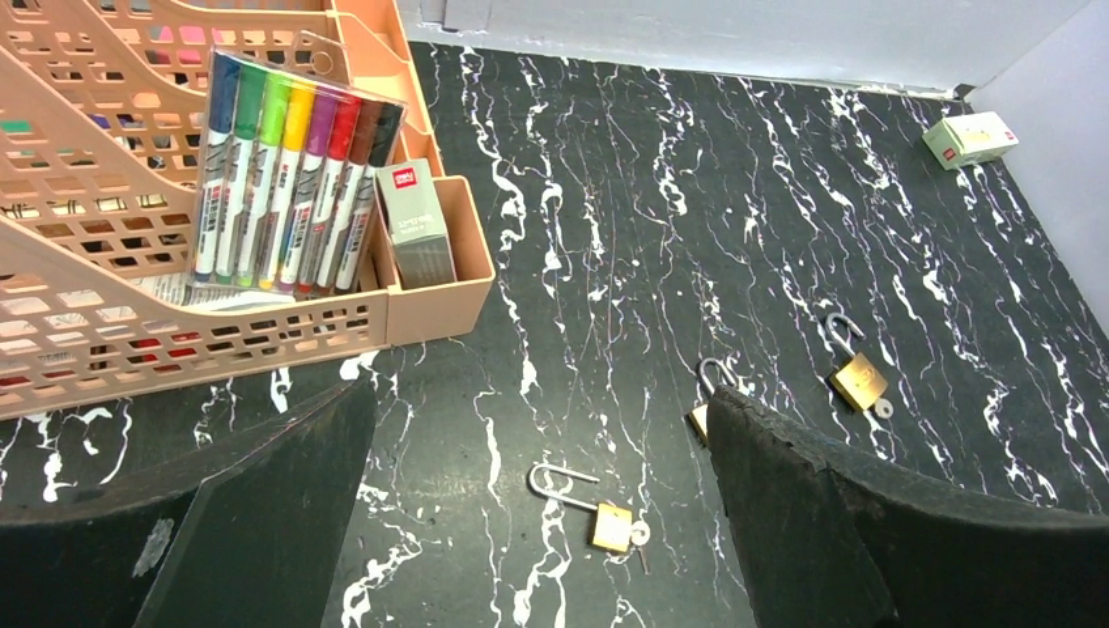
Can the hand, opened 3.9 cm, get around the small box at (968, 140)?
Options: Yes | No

No

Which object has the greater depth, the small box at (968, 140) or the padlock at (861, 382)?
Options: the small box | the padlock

the small box

